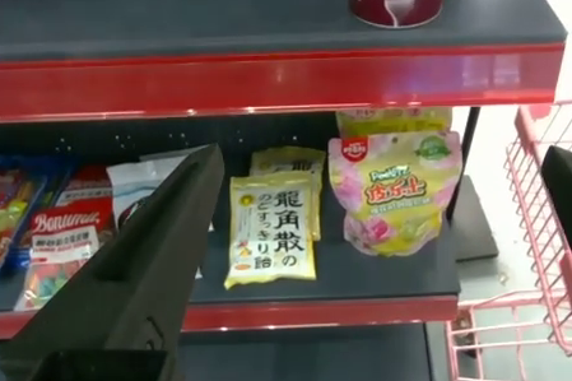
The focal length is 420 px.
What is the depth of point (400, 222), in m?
0.599
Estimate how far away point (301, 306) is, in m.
0.607
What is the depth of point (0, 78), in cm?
27.6
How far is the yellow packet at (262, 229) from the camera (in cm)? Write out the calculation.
Real size ≈ 12.0 cm
Opposite edges: (231, 231), (309, 228)
Apparent size = √((309 - 231)² + (231 - 228)²) = 78 px
Distance = focal length · real size / apparent size = 420 · 12.0 / 78 = 64.6 cm
